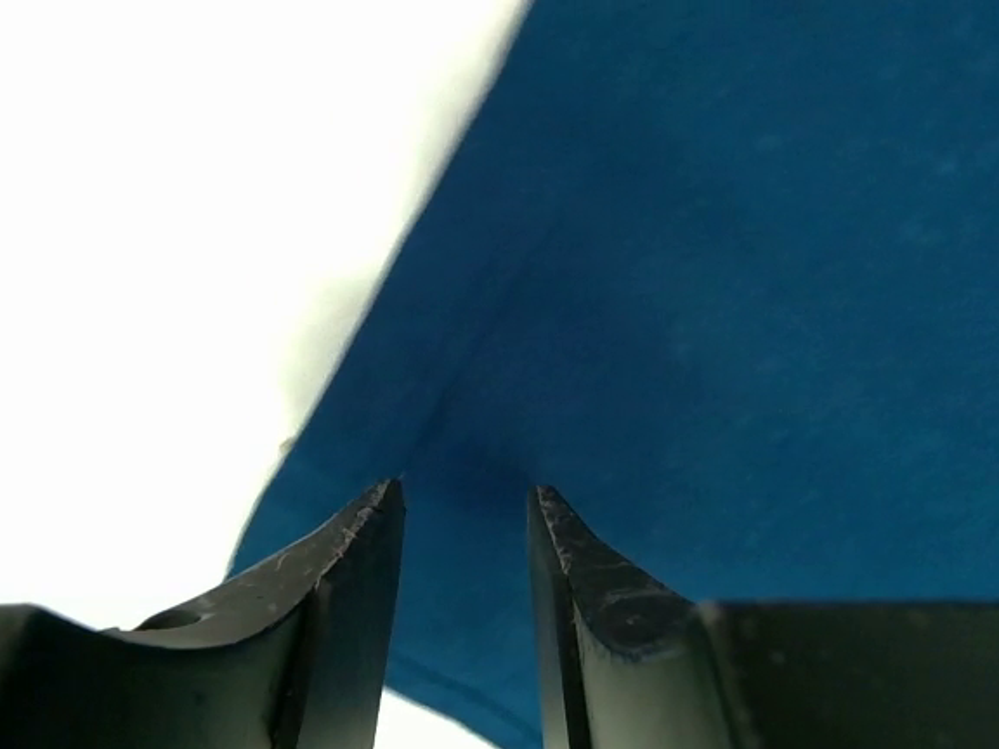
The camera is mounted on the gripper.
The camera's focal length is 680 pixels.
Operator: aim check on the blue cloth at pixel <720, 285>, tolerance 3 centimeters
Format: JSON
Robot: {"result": false}
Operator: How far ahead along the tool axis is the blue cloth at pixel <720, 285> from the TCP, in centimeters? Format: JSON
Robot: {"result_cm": 2.6}
